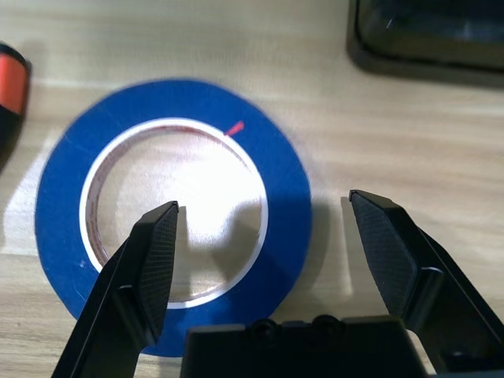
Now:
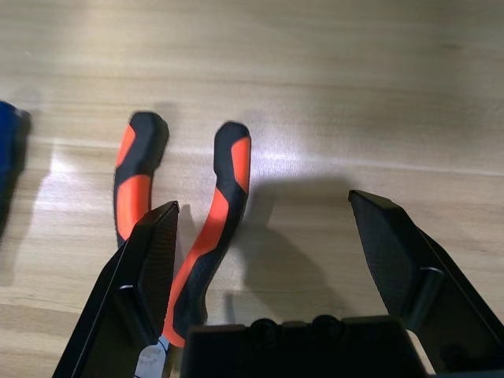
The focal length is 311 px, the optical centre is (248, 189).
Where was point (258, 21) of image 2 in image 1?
out of view
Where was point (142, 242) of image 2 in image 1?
on the gripper
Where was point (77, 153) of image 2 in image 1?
out of view
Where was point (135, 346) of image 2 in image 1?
on the gripper
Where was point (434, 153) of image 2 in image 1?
[222, 70]
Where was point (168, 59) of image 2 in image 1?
out of view
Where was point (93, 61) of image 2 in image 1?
out of view
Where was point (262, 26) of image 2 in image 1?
out of view
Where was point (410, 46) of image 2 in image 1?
out of view
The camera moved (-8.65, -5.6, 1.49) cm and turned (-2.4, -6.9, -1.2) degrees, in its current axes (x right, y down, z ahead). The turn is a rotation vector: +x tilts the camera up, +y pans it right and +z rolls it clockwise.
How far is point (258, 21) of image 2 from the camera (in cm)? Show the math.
Same point in image 1: out of view, so can't triangulate
Estimated depth ~ 16.3 cm
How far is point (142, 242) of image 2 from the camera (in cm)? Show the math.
Same point in image 1: it moves with the camera, so can't triangulate
Estimated depth ~ 9.4 cm
